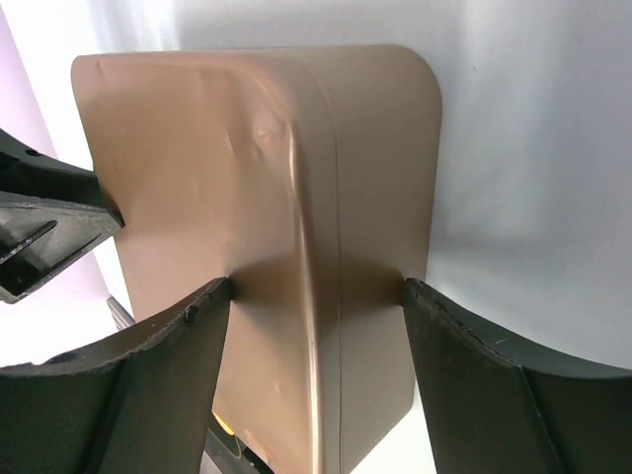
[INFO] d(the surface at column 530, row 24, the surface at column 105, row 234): 227 mm
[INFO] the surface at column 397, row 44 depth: 130 mm
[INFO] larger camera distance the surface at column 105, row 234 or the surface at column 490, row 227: the surface at column 105, row 234
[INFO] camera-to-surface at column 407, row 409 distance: 188 mm
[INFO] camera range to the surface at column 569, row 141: 104 mm
